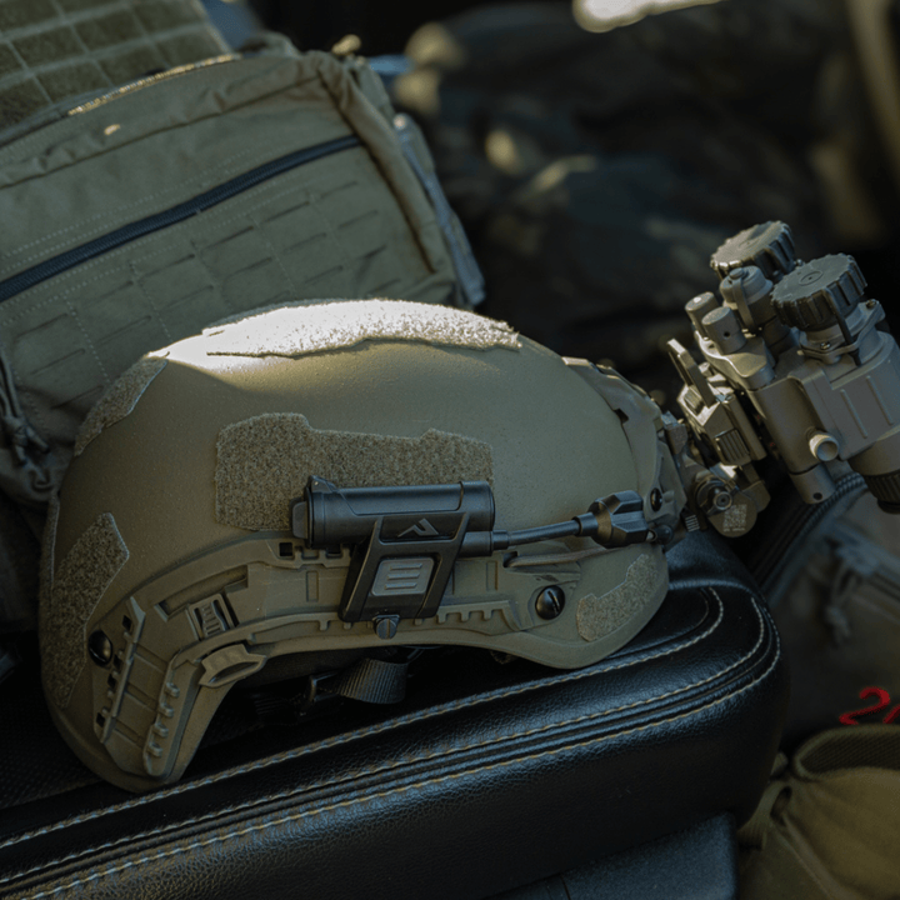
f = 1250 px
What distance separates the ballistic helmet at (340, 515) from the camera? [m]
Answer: 0.48 meters
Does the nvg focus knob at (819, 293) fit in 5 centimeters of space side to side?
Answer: Yes
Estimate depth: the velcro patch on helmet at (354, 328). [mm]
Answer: 535 millimeters
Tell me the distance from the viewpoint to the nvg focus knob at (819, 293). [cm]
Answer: 51 centimeters
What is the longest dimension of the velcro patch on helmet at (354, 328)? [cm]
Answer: 13 centimeters
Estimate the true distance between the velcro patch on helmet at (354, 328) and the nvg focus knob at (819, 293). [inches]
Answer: 8 inches
